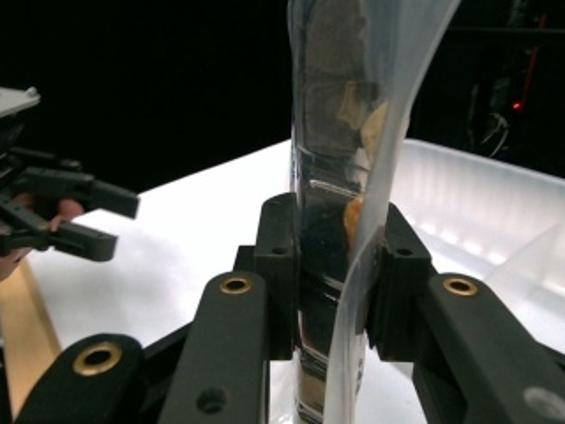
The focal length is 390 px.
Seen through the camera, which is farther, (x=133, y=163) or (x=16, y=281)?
(x=133, y=163)

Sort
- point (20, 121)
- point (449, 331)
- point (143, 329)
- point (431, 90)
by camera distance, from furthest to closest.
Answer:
point (431, 90) → point (143, 329) → point (20, 121) → point (449, 331)

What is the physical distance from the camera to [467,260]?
351 millimetres

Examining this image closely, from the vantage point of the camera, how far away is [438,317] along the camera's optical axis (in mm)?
66

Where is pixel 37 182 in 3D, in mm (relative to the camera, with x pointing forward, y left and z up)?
(307, 193, 23)

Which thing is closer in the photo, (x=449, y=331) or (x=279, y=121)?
(x=449, y=331)

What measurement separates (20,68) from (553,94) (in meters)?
1.947

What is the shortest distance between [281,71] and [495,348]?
5.104 feet

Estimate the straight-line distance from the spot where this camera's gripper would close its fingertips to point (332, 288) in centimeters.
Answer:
3.0

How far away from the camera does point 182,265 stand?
39.3 cm

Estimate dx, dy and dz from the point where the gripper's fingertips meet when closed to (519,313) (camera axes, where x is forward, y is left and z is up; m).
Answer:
(0.182, -0.174, -0.073)

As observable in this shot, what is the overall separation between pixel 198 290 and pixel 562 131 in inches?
69.00

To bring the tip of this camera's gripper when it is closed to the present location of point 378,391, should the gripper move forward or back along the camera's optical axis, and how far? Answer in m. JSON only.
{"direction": "forward", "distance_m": 0.141}

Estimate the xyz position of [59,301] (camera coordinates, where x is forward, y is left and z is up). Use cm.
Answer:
(36.4, 20.9, -8.4)

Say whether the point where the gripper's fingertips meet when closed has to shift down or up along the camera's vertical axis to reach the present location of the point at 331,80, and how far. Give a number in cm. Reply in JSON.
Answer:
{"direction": "up", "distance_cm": 3.0}

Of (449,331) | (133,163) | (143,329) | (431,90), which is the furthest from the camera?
(431,90)

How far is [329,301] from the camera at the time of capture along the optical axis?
8.5 cm

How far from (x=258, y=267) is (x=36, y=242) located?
241 millimetres

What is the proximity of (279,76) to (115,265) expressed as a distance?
4.130ft

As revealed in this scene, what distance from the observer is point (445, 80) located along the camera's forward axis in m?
1.508

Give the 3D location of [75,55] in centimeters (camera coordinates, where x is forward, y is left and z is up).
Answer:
(110.2, 59.1, 44.6)

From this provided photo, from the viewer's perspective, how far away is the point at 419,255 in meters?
0.078

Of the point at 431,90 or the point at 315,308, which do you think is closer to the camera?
the point at 315,308

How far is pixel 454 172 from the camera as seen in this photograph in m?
0.358

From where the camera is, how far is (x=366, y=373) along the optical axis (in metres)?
0.265

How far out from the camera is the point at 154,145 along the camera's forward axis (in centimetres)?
130.8

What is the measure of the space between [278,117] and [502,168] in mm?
1308
